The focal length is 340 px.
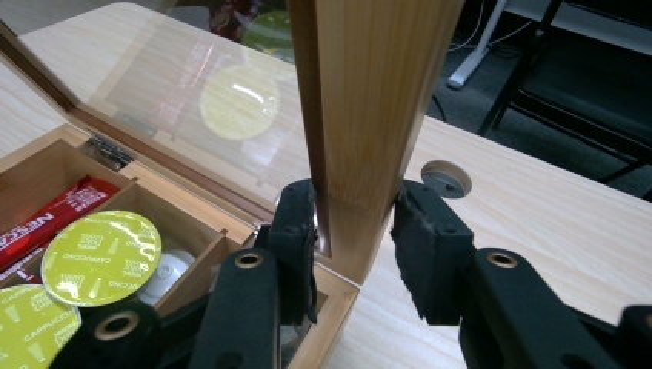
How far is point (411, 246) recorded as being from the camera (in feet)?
0.283

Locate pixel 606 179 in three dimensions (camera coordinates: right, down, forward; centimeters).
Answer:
(104.0, -1.8, 122.5)

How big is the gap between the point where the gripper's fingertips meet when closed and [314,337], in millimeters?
78

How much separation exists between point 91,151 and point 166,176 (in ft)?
0.196

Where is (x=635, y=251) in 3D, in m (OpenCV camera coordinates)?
(0.272, 0.059, 0.291)

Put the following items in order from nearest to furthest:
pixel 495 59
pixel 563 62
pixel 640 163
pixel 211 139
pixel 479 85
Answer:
pixel 211 139
pixel 563 62
pixel 640 163
pixel 479 85
pixel 495 59

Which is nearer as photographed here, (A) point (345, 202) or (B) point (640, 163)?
(A) point (345, 202)

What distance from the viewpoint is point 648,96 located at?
852mm

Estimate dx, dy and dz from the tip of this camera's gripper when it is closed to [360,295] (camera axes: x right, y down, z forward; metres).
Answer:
(0.017, 0.076, 0.133)

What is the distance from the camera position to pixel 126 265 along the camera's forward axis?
172 millimetres

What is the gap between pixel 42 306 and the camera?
0.156 metres

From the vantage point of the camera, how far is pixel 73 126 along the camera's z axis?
0.229 m

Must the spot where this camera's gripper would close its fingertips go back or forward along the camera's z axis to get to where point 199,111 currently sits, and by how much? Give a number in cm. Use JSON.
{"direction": "forward", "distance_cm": 8.0}

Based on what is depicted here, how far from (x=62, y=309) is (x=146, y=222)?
0.180 feet

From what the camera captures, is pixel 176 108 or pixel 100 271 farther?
pixel 176 108

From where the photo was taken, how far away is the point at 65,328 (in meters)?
0.154

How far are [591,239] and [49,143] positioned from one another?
0.431 meters

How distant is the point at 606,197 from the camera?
330 mm

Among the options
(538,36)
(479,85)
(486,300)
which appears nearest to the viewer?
(486,300)

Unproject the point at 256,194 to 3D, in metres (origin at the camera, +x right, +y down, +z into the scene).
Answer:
(-0.039, 0.006, 0.190)

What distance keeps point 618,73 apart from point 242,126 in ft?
3.808

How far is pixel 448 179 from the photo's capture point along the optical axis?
33.7cm

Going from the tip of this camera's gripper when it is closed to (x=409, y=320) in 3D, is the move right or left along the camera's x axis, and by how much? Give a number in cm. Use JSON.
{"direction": "right", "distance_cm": 5.1}

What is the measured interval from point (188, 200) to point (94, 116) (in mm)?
97

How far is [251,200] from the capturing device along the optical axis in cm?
19.1

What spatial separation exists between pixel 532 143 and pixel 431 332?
139.2cm

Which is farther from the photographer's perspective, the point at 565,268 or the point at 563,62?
the point at 563,62
